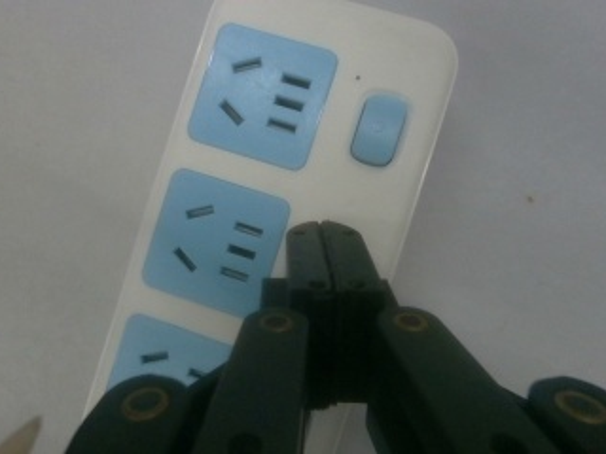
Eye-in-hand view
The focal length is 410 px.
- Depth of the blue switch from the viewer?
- About 104 mm.
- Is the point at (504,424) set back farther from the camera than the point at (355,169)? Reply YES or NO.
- NO
